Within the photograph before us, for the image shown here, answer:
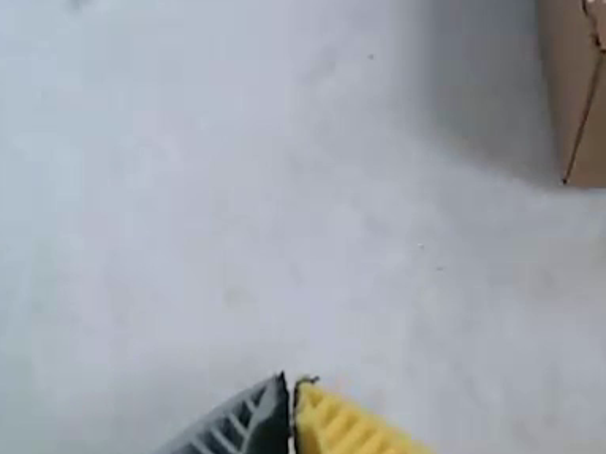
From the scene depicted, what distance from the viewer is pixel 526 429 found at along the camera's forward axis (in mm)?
167

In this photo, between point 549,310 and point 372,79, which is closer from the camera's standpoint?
point 549,310

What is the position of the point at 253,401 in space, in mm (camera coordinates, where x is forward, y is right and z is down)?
(122, -8, 30)

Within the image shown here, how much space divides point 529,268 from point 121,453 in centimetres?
11.6

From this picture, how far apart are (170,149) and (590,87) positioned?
12.7cm

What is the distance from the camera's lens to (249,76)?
238 millimetres

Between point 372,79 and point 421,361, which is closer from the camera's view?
point 421,361

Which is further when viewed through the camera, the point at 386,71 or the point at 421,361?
the point at 386,71

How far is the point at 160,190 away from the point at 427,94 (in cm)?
8.8

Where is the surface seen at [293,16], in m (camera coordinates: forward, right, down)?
(0.249, -0.003, -0.072)

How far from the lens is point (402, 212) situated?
20.3 cm

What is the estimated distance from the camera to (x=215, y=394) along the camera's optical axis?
184mm

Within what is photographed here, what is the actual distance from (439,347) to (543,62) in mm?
99

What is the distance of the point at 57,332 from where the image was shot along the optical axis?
0.201 metres

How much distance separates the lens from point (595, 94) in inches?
6.28

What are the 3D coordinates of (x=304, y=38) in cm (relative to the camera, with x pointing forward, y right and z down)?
(24.3, 0.1, -6.3)

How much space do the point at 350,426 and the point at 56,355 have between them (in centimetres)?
11.1

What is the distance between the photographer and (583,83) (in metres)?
0.165

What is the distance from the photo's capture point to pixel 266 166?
219 millimetres

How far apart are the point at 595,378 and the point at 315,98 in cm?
11.9

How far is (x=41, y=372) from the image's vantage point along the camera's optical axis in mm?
195
